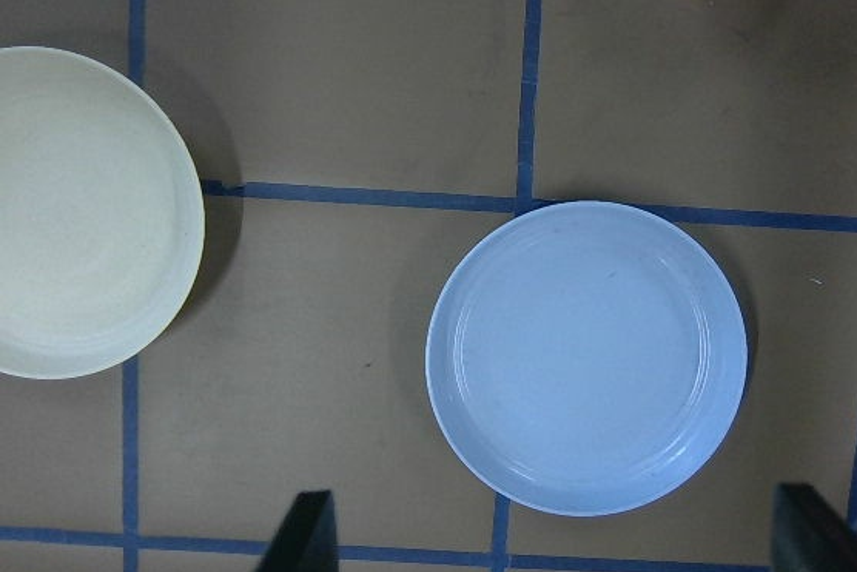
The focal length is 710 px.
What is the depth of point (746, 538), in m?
0.486
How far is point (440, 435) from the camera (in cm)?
47.5
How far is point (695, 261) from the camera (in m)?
0.449
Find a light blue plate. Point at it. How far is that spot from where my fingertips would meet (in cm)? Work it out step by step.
Where the fingertips would meet: pixel (550, 508), depth ≈ 16.0 cm
Light blue plate: pixel (588, 349), depth ≈ 46.7 cm
Ahead = object depth - fingertip depth = 46.7 - 16.0 = 30.7 cm
Right of the fingertips ≈ 4.5 cm
Down from the fingertips ≈ 1.1 cm
Total distance = sqrt(ahead^2 + right^2 + down^2) = sqrt(30.7^2 + 4.5^2 + 1.1^2) = 31.0 cm
